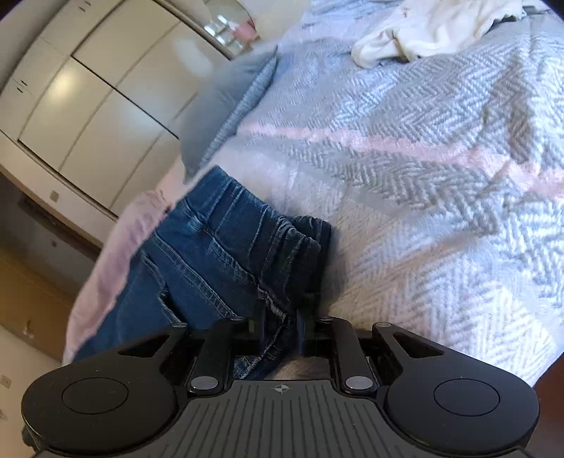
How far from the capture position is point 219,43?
176.3 centimetres

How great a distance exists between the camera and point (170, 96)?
1.832 metres

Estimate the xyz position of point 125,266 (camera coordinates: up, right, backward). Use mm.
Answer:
(-70, -497, -738)

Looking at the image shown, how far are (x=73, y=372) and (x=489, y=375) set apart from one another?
4.44 inches

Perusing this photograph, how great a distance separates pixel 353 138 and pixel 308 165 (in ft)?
0.169

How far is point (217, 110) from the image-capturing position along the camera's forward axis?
0.618 m

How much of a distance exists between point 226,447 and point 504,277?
11.0 cm

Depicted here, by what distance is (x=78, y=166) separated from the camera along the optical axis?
1717 millimetres

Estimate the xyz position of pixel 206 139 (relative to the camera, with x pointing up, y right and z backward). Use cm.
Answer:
(27.7, -19.9, -64.3)

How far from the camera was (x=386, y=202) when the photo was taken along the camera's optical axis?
150 mm

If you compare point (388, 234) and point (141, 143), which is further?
point (141, 143)

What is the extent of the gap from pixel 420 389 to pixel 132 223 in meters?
0.851

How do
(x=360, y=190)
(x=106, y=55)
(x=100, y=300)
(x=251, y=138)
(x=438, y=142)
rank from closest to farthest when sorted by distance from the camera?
(x=438, y=142), (x=360, y=190), (x=251, y=138), (x=100, y=300), (x=106, y=55)

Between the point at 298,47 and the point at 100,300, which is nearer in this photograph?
the point at 298,47

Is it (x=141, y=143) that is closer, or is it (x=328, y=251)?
(x=328, y=251)

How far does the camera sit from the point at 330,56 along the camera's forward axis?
399mm

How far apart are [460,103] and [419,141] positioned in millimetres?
44

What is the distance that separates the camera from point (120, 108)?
169.5cm

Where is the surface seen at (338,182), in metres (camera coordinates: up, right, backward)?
(0.048, 0.045, -0.200)

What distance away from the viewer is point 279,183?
273mm

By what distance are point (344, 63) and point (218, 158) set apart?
336 mm

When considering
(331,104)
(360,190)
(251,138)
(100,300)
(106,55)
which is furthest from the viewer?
(106,55)

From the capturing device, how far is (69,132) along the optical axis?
5.145 ft
